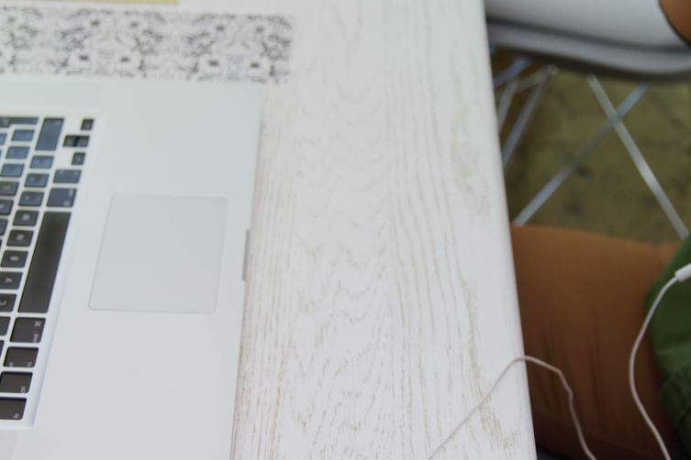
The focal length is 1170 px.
1. If I drew a straight line from the metal chair leg seen at <638, 158> to the laptop key seen at <44, 263>, how long would it be, in m? Roughly is fine.
1.0 meters
2. How far back from the lens is the metal chair leg seen at <638, 158>, in m? Roughly is fine.
1.6 meters
3. i need the depth for the laptop key seen at <44, 263>
Use m. Roughly is fine.
0.8 meters
